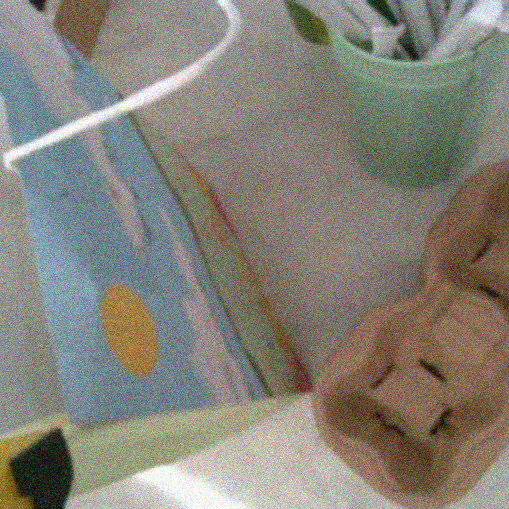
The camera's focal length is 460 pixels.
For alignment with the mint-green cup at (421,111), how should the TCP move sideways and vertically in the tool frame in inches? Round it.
right by 3 inches and up by 2 inches
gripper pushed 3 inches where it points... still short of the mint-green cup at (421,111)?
yes
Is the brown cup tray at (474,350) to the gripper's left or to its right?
right
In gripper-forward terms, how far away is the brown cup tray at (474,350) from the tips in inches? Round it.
6 inches
